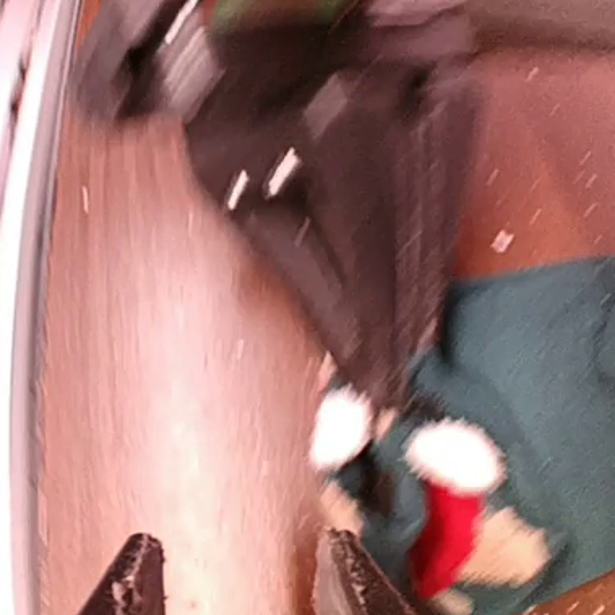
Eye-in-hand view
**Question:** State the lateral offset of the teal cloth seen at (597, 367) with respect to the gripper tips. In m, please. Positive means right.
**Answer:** 0.10

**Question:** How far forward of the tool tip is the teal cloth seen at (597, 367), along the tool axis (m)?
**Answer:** 0.04

